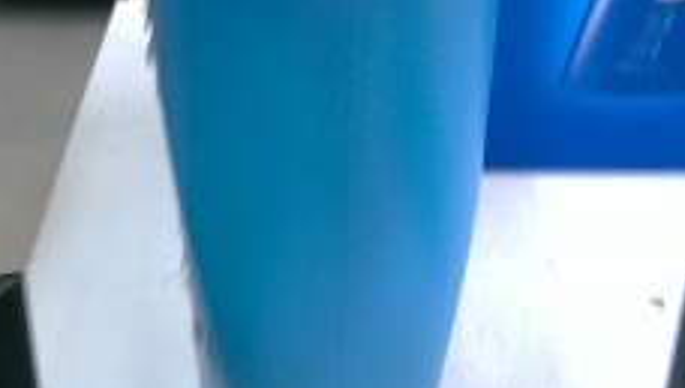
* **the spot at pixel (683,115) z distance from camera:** 31.9 cm
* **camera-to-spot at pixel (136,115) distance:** 35.5 cm
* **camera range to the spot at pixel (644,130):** 32.3 cm
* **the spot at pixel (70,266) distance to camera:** 26.4 cm
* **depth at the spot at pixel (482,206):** 31.3 cm
